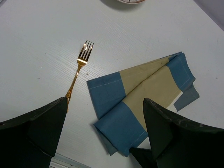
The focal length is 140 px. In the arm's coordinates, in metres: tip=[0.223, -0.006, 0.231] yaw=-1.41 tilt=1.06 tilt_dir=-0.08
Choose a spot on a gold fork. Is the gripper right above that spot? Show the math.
Gold fork: pixel (78, 72)
Spot straight below the gripper: (74, 101)
Gap right in the picture ≈ 0.007 m
Gap up in the picture ≈ 0.079 m
Picture right, in the arm's axes = (cos(yaw), sin(yaw)) = (cos(-1.41), sin(-1.41)) = (0.160, -0.987)
Picture up, in the arm's axes = (-sin(yaw), cos(yaw)) = (0.987, 0.160)
Move = gap right × picture right + gap up × picture up = 0.007 × (0.160, -0.987) + 0.079 × (0.987, 0.160) = (0.079, 0.006) m
Goal = tip + move = (0.223, -0.006) + (0.079, 0.006) = (0.302, 0.000) m
Distance to move = √(0.079² + 0.006²) = 0.079 m
Lined up (within 0.02 m)? 0.079 ≥ 0.02, so no
